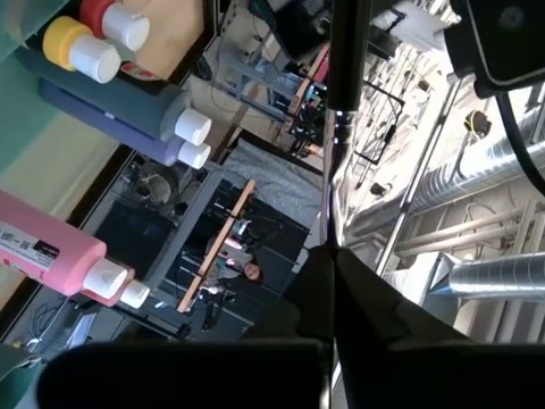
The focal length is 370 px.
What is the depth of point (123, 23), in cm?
26.2
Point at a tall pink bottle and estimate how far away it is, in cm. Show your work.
Pixel: (14, 233)
Edges: (11, 265), (38, 211)
Span in the image = √((38 − 11)² + (265 − 211)²) = 60 px
Real span ≈ 4.6 cm
Depth = focal length × real span ÷ span in the image = 370 × 4.6 ÷ 60 = 28.4 cm
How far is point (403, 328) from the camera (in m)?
0.06
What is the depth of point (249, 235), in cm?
348.4
